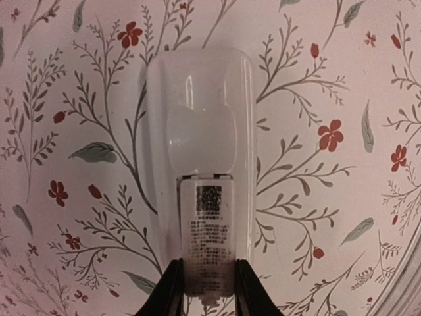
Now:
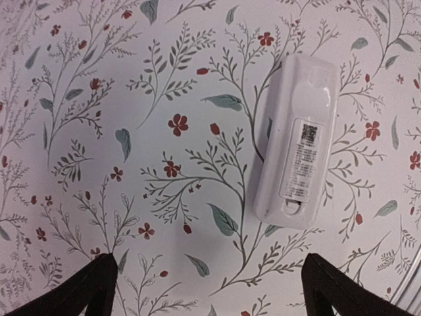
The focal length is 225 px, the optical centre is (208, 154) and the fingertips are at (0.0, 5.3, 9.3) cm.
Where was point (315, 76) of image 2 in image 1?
[198, 91]
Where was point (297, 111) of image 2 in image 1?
[178, 163]
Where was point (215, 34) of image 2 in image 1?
[63, 55]
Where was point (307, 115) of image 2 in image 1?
[198, 166]
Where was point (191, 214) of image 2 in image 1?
[111, 281]
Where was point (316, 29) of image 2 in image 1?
out of view
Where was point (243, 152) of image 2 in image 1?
[136, 213]
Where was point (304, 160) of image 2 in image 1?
[211, 241]
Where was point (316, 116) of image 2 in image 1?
[216, 162]
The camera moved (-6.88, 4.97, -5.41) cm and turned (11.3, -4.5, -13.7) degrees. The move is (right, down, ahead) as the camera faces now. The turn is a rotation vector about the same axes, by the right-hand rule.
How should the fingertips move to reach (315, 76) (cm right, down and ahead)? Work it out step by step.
In image 1: (198, 91)
Lens distortion: too large to triangulate
Estimated depth ≈ 14.6 cm
Right of the camera ≈ 7.9 cm
Down from the camera ≈ -5.7 cm
Offset = (right, down, depth) - fingertips = (7.9, -5.7, 14.6) - (0.0, 5.3, 9.3) = (7.9, -11.0, 5.3) cm
Is that point where the fingertips would close? no
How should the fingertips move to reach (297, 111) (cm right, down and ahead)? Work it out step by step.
In image 1: (178, 163)
Lens distortion: small
Without the rotation = (178, 163) rotated by (-11.3, 4.5, 13.7) degrees = (189, 202)
Parallax in x = 189 - 297 = -108 px
Pixels from centre = 189 - 208 = -19 px
Depth = (focal length · move right - pixels from centre · move ahead) / parallax = (225 · (-6.88) - (-19) · (-5.41)) / (-108) = (-1548 - 102.79) / (-108) = -1650.79 / (-108) = 15.3 cm
Right of the camera ≈ 6.4 cm
Down from the camera ≈ -3.1 cm
Offset = (right, down, depth) - fingertips = (6.4, -3.1, 15.3) - (0.0, 5.3, 9.3) = (6.4, -8.4, 6.0) cm
Is that point where the fingertips would close? no
